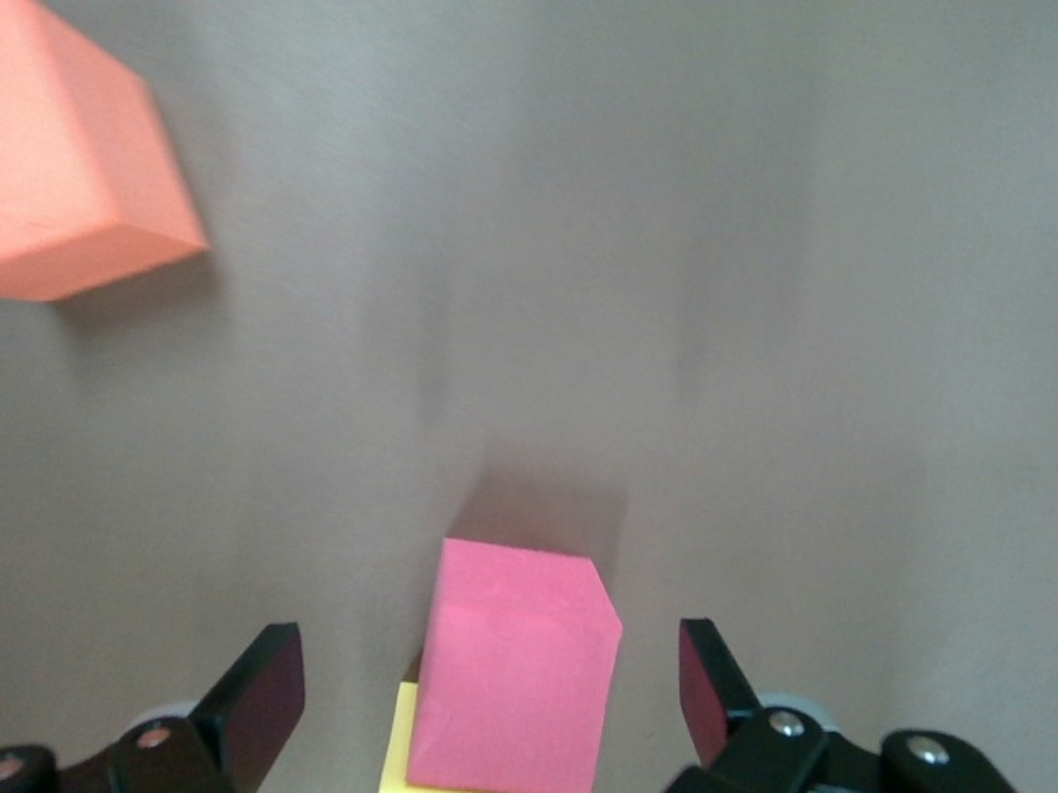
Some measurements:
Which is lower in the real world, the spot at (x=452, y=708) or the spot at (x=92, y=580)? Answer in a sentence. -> The one that's lower is the spot at (x=92, y=580).
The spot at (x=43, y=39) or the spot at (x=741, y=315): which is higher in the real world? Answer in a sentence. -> Of the spot at (x=43, y=39) and the spot at (x=741, y=315), the spot at (x=43, y=39) is higher.
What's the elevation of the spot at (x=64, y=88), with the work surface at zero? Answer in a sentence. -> Relative to the work surface, the height of the spot at (x=64, y=88) is 4.8 centimetres.
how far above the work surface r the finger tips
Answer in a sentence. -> To bring its tips level with the work surface, the hand must descend 8.4 centimetres.
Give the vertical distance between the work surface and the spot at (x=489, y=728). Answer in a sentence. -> The spot at (x=489, y=728) is 6.6 centimetres above the work surface.
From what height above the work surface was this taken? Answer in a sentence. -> The camera is 24.0 centimetres above the work surface.
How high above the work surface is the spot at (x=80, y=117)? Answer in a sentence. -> The spot at (x=80, y=117) is 4.6 centimetres above the work surface.
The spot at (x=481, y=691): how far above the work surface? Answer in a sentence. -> Relative to the work surface, the height of the spot at (x=481, y=691) is 6.6 centimetres.
